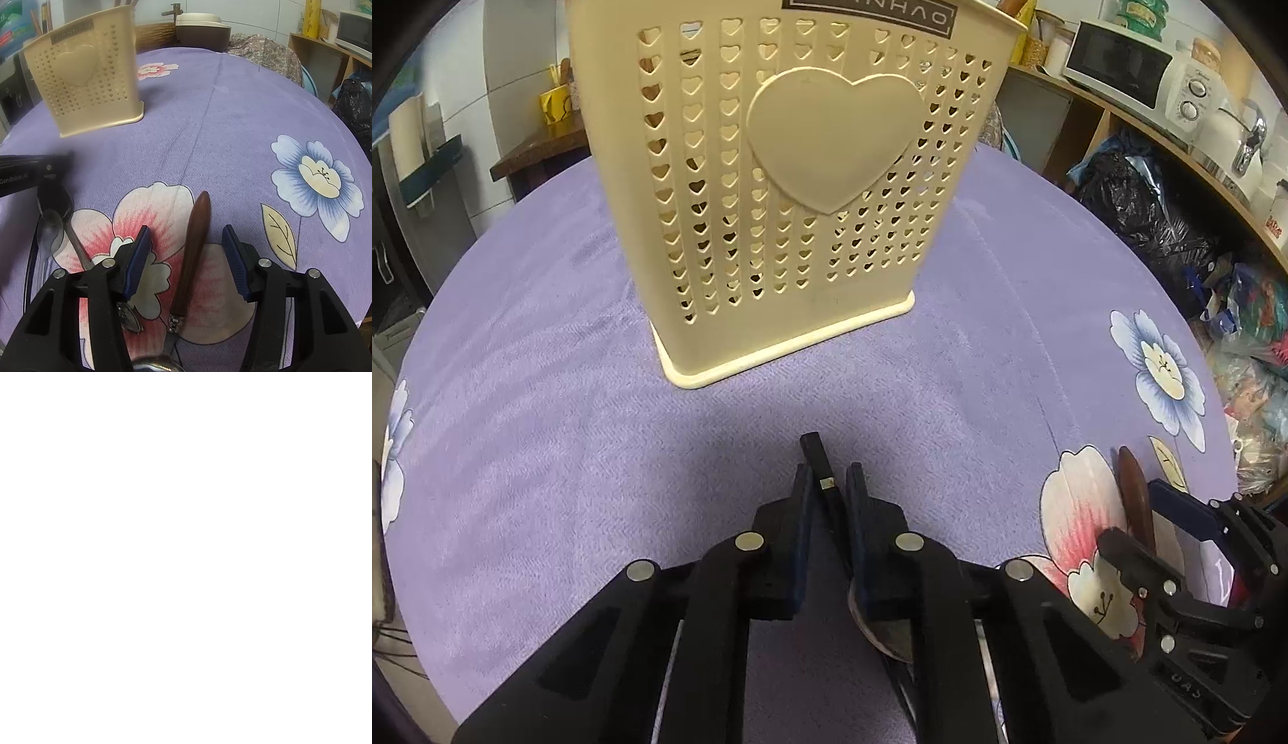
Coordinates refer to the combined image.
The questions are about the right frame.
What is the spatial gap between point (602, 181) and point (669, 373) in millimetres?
90

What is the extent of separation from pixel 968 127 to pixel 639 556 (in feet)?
0.64

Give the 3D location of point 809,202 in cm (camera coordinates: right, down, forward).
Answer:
(-0.6, -5.2, 10.1)

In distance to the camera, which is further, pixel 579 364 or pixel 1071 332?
pixel 1071 332

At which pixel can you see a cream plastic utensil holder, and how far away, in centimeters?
(783, 187), 9.2 centimeters

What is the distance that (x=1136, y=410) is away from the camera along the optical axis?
0.17 metres

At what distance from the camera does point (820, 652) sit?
0.09 metres

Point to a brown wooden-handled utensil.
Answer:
[1134, 494]

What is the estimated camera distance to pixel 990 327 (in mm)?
187

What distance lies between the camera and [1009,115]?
2.919 ft

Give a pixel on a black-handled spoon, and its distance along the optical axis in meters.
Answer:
(823, 468), 0.128 meters

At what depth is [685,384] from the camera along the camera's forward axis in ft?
0.46

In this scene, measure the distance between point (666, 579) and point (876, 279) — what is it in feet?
0.45

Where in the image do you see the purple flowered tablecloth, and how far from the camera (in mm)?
(541, 402), 127 mm

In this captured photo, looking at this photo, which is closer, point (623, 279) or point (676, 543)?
point (676, 543)

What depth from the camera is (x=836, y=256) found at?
12.9cm

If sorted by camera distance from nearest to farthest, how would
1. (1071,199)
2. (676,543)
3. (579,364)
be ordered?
(676,543) < (579,364) < (1071,199)

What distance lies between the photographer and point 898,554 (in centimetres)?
6.9

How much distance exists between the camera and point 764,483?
0.410ft

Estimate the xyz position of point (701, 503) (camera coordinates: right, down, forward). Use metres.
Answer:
(-0.047, 0.047, 0.117)

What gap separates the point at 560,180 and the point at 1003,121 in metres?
1.32
